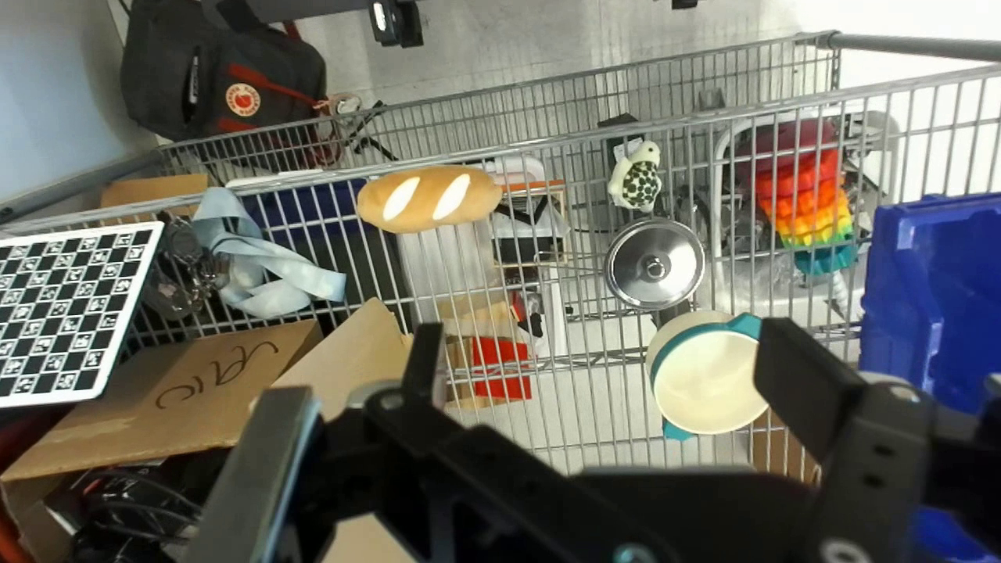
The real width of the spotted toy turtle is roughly 52 millimetres.
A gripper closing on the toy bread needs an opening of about 58 millimetres.
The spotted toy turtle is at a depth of 553 millimetres.
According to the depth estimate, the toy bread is 543 millimetres from the camera.
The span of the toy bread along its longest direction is 142 millimetres.
